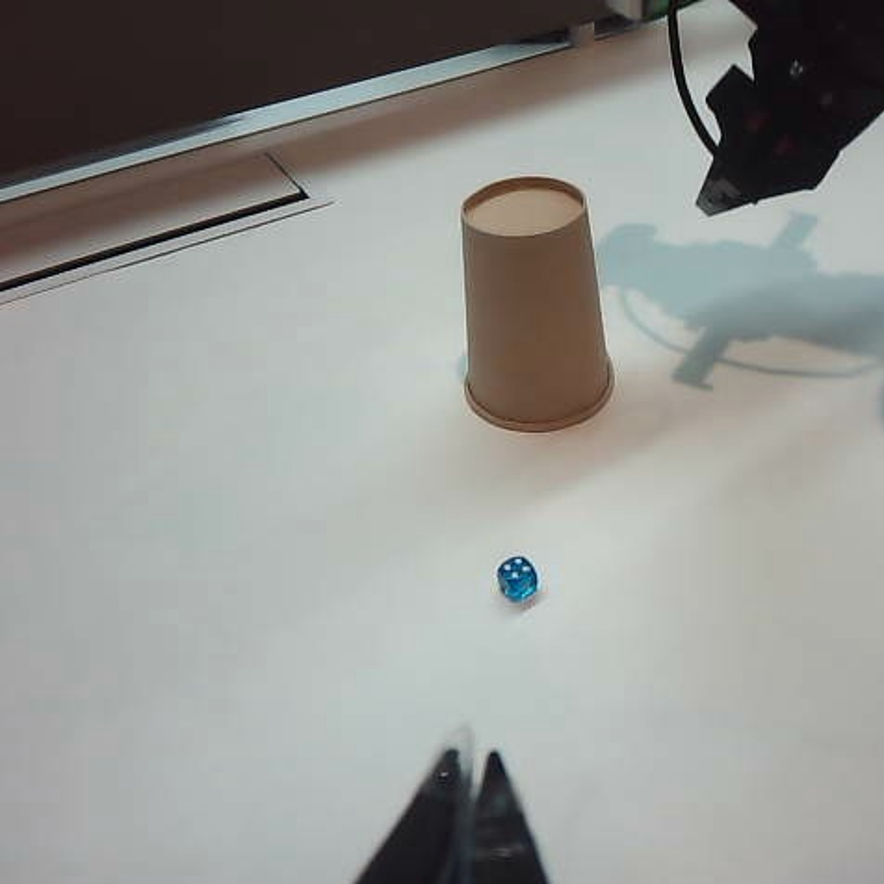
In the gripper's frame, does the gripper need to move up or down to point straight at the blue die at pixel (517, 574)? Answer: Down.
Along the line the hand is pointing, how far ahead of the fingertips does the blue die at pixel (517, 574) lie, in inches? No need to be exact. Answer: 7in.
